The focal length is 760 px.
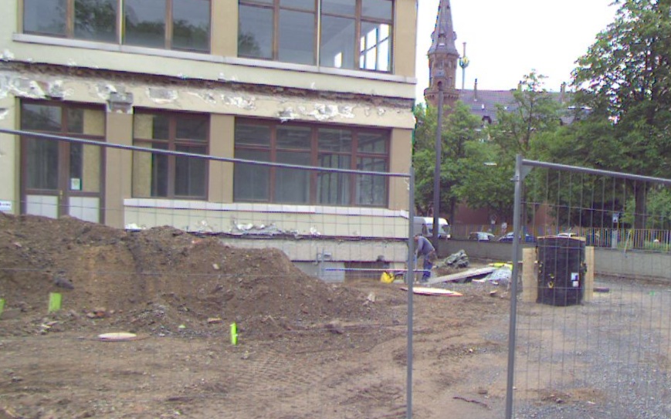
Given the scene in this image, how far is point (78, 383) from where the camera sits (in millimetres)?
6915

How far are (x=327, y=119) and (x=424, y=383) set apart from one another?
1803 centimetres

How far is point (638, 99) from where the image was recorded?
3134cm

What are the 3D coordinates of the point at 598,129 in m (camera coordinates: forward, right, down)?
(30.88, 10.91, -3.23)

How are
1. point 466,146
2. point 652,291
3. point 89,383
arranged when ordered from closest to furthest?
point 89,383
point 652,291
point 466,146

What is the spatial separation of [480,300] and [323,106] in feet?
36.3

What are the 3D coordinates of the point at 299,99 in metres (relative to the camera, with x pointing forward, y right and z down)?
(24.27, -1.09, -3.27)

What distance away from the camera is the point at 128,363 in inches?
304

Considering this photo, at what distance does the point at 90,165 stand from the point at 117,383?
55.4 ft

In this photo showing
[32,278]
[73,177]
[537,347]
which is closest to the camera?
[537,347]

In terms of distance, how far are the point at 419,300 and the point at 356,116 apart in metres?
10.8

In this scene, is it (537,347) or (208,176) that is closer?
(537,347)

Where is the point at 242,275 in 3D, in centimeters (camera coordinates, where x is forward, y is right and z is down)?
(1307, -156, 108)

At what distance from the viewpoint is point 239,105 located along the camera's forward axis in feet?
77.9

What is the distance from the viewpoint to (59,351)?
325 inches

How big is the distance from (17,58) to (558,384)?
19083 millimetres

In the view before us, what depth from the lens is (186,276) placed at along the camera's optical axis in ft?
41.9

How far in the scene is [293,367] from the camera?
7698mm

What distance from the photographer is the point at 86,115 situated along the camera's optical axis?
22.9 metres

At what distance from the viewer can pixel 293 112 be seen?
24.3 meters

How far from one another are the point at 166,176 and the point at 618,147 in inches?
868

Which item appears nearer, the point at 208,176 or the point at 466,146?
the point at 208,176

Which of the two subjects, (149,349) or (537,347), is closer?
(149,349)
